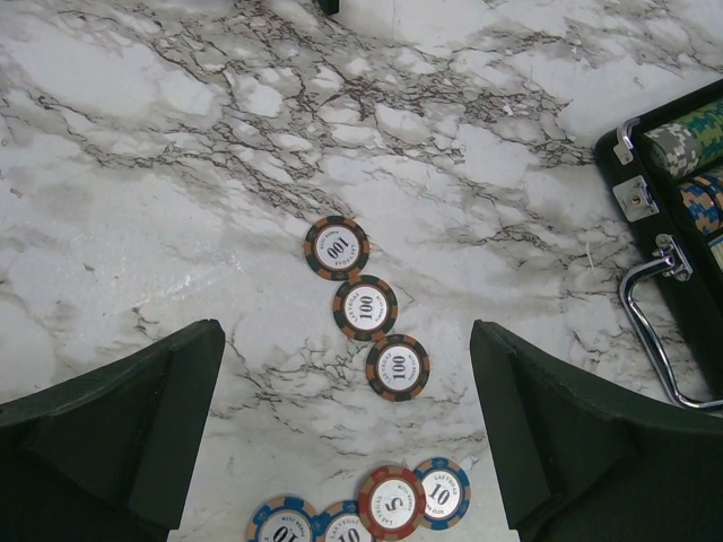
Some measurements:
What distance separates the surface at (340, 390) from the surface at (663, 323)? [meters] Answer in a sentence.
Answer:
The vector from the surface at (340, 390) to the surface at (663, 323) has a length of 0.245 meters.
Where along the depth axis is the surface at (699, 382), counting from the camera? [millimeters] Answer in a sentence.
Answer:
The estimated depth of the surface at (699, 382) from the camera is 322 millimeters.
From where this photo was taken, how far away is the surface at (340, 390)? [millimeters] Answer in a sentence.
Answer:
The distance between the lens and the surface at (340, 390) is 258 millimeters.
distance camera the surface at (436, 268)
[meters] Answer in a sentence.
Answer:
In this image, the depth of the surface at (436, 268) is roughly 0.285 meters.
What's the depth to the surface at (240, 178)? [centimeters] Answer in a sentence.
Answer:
Measured from the camera, the surface at (240, 178) is 26.3 centimeters away.
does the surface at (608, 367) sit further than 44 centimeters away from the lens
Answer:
No.
